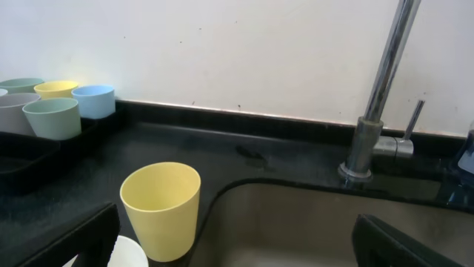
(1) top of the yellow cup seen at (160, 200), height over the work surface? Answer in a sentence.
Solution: The top of the yellow cup seen at (160, 200) is 8.2 cm above the work surface.
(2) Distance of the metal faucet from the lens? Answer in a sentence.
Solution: From where the picture was taken, the metal faucet is about 37.1 cm away.
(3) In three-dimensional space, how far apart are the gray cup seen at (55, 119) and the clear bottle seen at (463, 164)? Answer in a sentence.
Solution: Going straight from the gray cup seen at (55, 119) to the clear bottle seen at (463, 164) covers 67.6 cm.
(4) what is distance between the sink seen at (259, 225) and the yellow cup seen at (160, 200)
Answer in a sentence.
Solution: The 3D distance between the sink seen at (259, 225) and the yellow cup seen at (160, 200) comes to 19.2 cm.
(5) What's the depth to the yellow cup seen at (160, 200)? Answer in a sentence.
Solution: Looking through the camera, the yellow cup seen at (160, 200) is about 27.7 cm away.
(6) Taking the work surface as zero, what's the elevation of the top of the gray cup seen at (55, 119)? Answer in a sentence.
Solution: Measured up from the work surface, the highest point of the gray cup seen at (55, 119) is at 8.6 cm.
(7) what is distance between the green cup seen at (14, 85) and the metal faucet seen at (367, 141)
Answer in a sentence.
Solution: In the real scene, the green cup seen at (14, 85) and the metal faucet seen at (367, 141) are separated by 69.7 cm, point to point.
